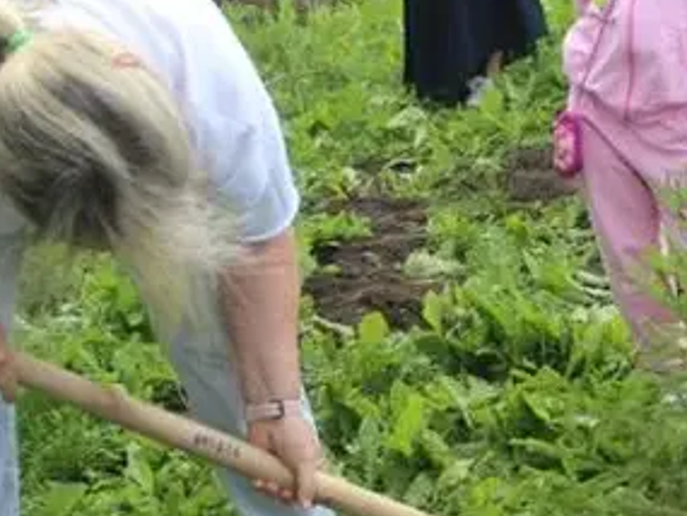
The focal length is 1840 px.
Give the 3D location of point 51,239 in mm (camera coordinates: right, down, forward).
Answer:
(-342, -22, 2220)

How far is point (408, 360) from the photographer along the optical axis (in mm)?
4270

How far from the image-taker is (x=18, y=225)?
268 cm

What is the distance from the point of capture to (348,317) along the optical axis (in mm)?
4753

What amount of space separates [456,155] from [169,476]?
242 cm

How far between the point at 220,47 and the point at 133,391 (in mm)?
1920

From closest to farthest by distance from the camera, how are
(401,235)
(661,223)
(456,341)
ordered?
(661,223) → (456,341) → (401,235)

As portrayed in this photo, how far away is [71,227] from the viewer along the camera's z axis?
2.17 m

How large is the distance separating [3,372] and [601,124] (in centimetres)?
150

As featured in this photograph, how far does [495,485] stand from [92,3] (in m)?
1.56

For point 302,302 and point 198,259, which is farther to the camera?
point 302,302

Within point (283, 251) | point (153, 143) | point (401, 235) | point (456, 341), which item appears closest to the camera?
point (153, 143)

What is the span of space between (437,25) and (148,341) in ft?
7.93

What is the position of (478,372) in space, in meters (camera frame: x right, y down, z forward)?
(0.32, 0.27, 4.31)

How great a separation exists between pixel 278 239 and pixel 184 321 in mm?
183

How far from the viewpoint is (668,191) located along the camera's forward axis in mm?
2976

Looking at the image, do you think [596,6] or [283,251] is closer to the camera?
[283,251]

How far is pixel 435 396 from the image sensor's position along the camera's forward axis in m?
4.04

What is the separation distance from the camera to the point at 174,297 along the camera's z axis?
7.46 feet

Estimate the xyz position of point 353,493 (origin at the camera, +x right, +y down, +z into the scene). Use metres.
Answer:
(0.02, 0.37, 2.93)

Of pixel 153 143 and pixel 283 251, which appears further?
pixel 283 251

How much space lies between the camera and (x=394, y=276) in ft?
16.7

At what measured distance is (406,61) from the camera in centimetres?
685
